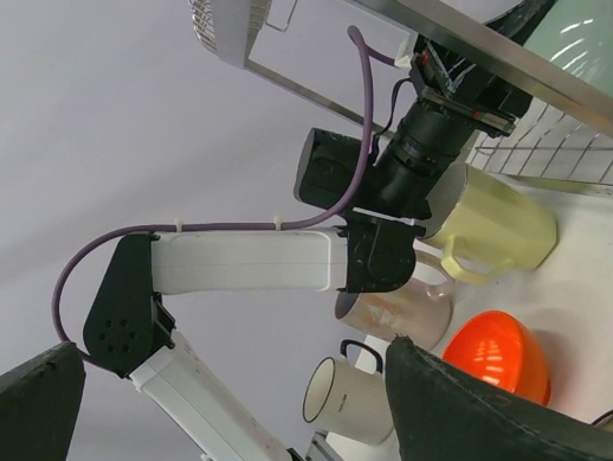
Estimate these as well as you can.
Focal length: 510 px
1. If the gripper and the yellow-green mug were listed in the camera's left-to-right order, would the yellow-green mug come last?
yes
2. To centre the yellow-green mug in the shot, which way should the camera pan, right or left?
right
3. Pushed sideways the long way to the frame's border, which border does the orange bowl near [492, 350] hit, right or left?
left
